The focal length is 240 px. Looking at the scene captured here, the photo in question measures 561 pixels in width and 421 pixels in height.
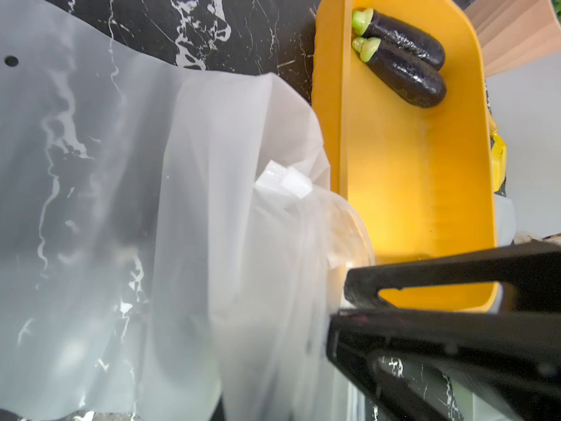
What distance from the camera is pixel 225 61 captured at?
22.4cm

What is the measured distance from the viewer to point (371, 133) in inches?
12.31

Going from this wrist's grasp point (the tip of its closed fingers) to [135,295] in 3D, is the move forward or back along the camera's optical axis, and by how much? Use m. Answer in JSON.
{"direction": "forward", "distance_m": 0.073}

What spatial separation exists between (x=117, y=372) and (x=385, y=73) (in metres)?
0.396

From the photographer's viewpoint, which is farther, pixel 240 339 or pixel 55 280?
pixel 55 280

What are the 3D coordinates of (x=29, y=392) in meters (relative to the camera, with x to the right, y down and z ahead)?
(-0.159, 0.108, 0.134)

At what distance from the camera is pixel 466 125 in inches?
13.01

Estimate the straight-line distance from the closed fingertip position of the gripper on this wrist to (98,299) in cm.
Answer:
13.5

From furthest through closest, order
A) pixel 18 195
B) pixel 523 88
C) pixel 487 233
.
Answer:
1. pixel 523 88
2. pixel 487 233
3. pixel 18 195

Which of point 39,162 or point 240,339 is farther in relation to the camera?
point 39,162

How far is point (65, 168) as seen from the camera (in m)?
0.150

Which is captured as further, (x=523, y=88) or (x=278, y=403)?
(x=523, y=88)

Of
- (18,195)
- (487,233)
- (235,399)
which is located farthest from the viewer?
(487,233)

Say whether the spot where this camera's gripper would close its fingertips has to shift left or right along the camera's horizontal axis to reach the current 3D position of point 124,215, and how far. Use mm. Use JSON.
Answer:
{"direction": "left", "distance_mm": 109}

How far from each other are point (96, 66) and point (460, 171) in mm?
407

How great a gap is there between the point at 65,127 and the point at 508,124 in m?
0.725

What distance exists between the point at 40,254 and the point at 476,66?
488mm

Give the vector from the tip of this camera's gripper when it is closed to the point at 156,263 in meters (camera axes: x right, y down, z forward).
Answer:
(-0.087, -0.009, 0.081)

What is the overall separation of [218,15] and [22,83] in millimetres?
174

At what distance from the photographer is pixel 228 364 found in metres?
0.070

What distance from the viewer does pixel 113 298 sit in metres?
0.161

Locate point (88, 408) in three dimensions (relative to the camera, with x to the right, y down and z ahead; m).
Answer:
(-0.131, 0.127, 0.149)

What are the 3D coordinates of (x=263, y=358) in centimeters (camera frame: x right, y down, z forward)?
(-0.6, 4.5, 7.7)

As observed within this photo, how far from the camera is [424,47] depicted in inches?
12.50

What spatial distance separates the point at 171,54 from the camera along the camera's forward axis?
196 millimetres

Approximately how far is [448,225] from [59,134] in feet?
1.374

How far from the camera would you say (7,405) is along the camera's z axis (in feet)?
0.420
